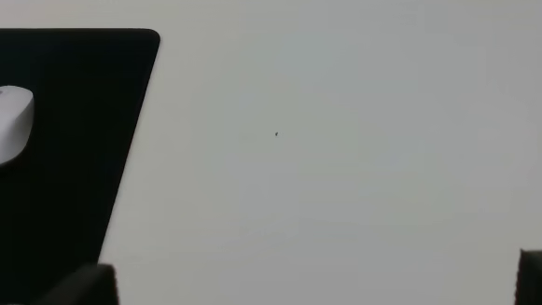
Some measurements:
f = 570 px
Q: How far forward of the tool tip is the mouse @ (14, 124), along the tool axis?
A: Close to 351 mm.
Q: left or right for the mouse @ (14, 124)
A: The answer is left.
